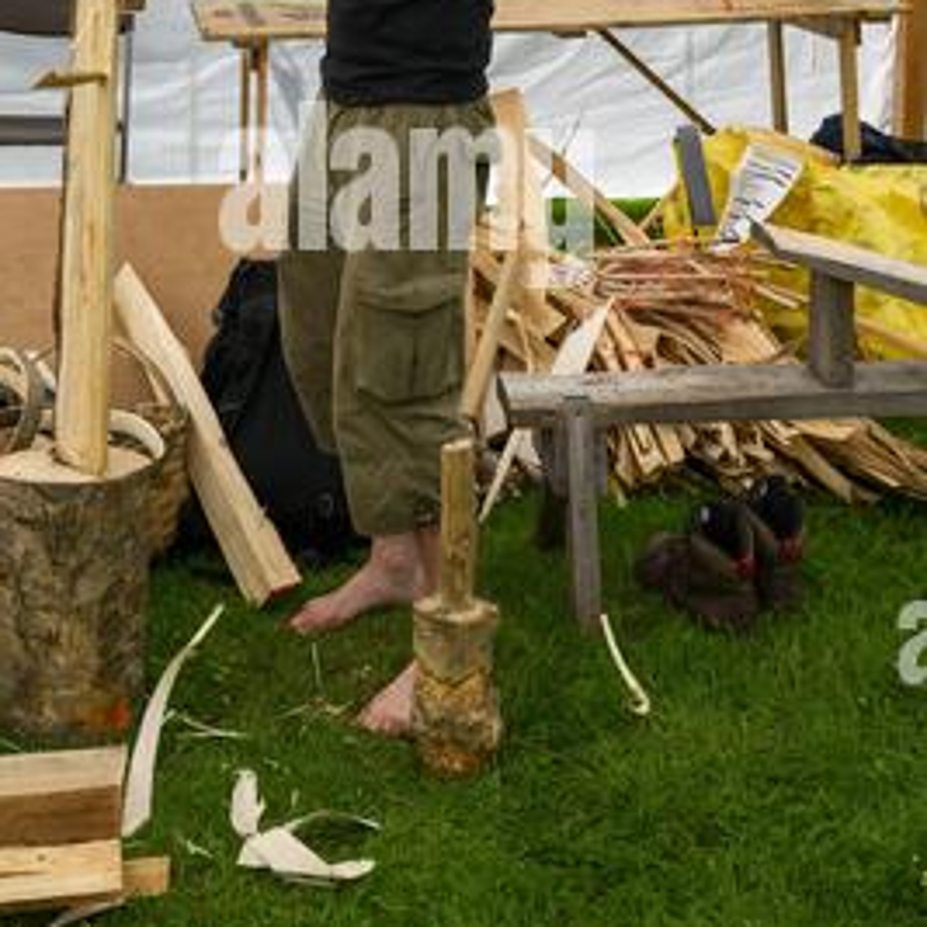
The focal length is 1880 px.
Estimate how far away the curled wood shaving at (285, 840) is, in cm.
289.6
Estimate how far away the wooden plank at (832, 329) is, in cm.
395.9
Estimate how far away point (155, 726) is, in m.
3.182
